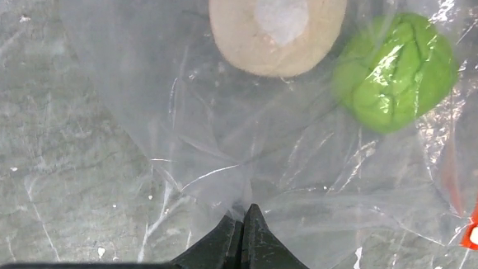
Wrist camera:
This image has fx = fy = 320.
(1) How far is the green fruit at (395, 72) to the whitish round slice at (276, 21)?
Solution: 0.079 metres
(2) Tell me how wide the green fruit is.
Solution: 0.070 metres
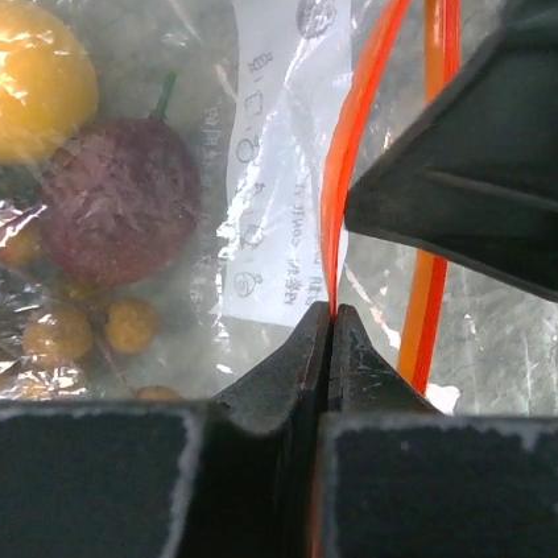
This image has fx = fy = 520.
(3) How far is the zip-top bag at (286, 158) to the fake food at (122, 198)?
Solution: 0.072 metres
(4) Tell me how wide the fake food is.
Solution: 0.071 metres
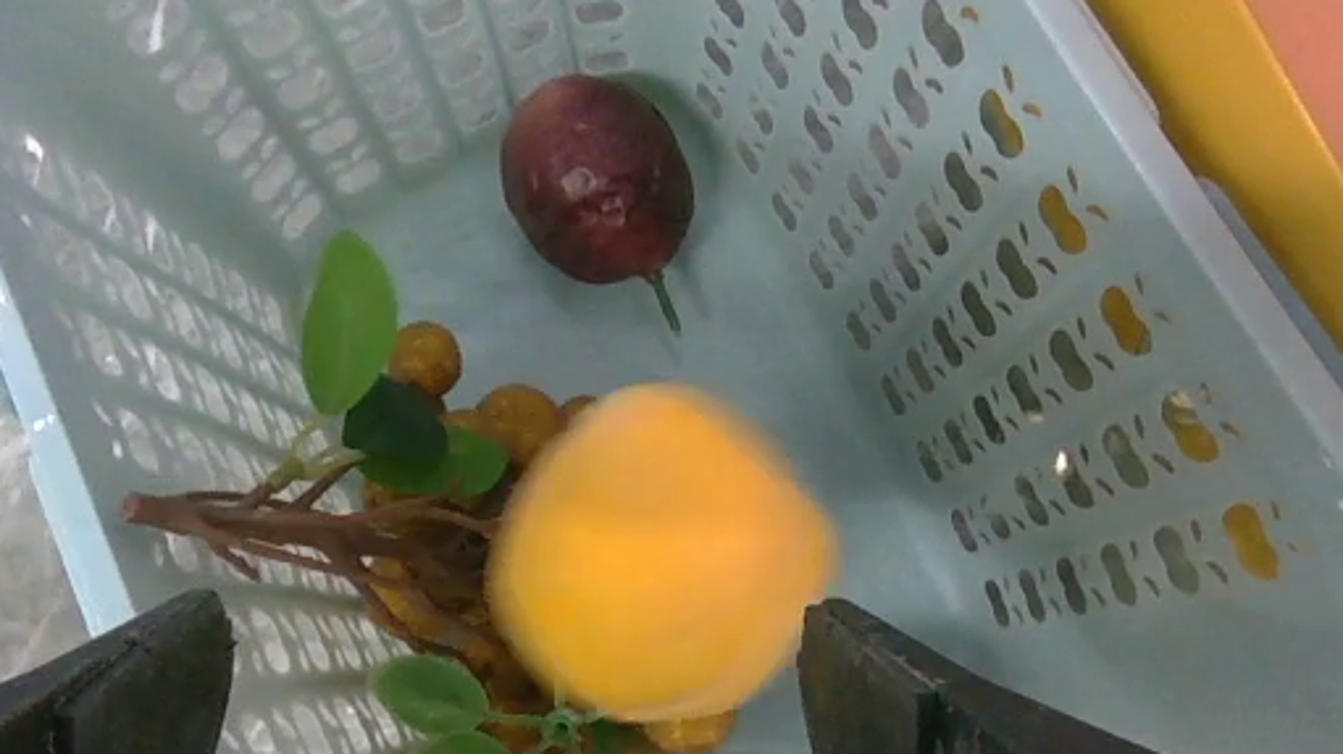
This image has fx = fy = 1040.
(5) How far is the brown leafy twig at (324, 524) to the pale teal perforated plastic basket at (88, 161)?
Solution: 0.106 metres
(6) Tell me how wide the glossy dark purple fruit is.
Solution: 0.061 metres
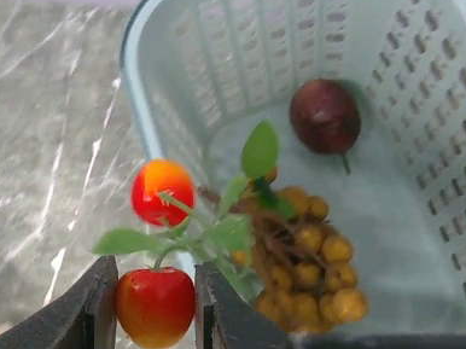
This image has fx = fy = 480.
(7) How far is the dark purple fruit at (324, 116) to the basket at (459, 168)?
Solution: 0.106 metres
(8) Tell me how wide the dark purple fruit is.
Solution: 0.055 metres
